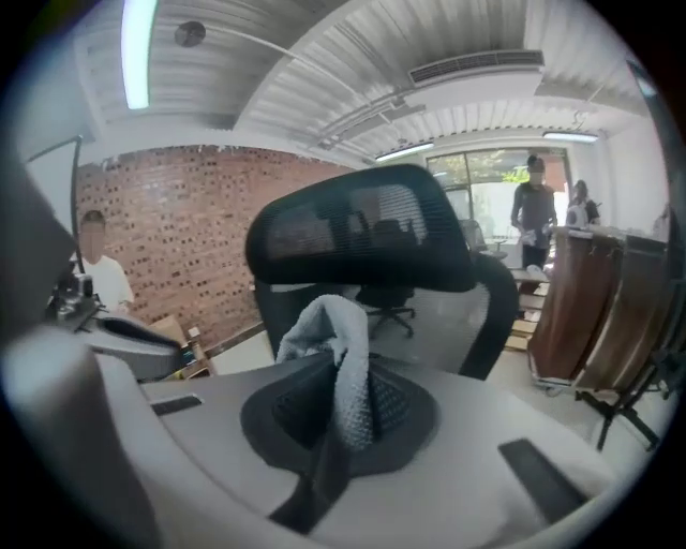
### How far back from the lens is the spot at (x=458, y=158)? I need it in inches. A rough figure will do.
101 inches

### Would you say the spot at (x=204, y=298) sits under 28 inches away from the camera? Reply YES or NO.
NO

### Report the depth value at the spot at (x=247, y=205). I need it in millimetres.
1668 millimetres

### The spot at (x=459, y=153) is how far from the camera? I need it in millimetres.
2515 millimetres

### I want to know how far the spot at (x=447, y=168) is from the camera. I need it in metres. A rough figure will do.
2.81 metres

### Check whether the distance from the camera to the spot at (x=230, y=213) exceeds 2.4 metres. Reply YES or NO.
NO

